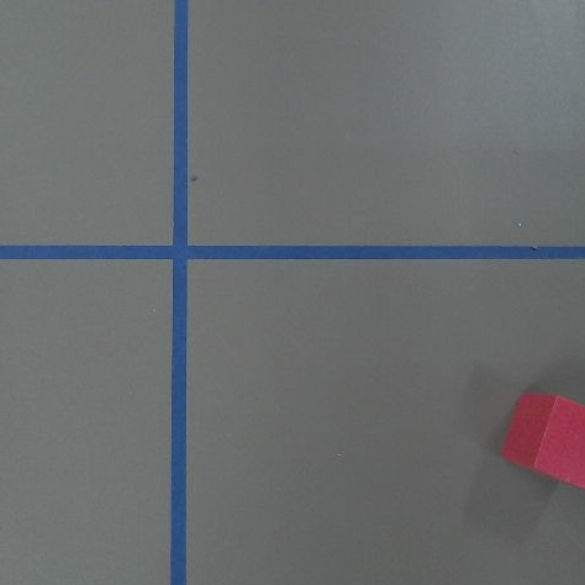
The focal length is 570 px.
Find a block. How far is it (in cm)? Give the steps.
Pixel: (562, 438)
Edges: (548, 476), (576, 403)
Apparent size = sqrt((576 - 548)^2 + (476 - 403)^2) = 78 px
Physical size ≈ 5.2 cm
Distance = focal length * physical size / apparent size = 570 * 5.2 / 78 = 38.0 cm
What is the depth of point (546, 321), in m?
0.440
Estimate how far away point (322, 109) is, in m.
0.441
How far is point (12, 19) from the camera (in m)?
0.424
